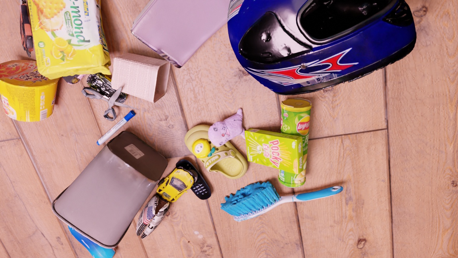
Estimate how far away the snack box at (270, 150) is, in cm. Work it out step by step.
Edges: (246, 146), (303, 155)
True size parallel to the image plane: about 14.1 cm
Size in the image = sqrt((303 - 246)^2 + (155 - 146)^2) = 58 px
Focal length: about 330 px
Depth = focal length * true size / size in the image = 330 * 14.1 / 58 = 80.2 cm
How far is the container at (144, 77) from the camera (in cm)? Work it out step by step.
Edges: (112, 71), (167, 83)
True size parallel to the image plane: about 13.4 cm
Size in the image = sqrt((167 - 112)^2 + (83 - 71)^2) = 56 px
Depth = focal length * true size / size in the image = 330 * 13.4 / 56 = 79.0 cm
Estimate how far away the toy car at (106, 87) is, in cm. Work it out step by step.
Edges: (88, 75), (125, 100)
True size parallel to the image plane: about 11.2 cm
Size in the image = sqrt((125 - 88)^2 + (100 - 75)^2) = 45 px
Depth = focal length * true size / size in the image = 330 * 11.2 / 45 = 82.1 cm
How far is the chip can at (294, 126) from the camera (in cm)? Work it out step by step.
Edges: (296, 97), (293, 187)
True size parallel to the image plane: about 22.2 cm
Size in the image = sqrt((296 - 293)^2 + (187 - 97)^2) = 90 px
Depth = focal length * true size / size in the image = 330 * 22.2 / 90 = 81.4 cm
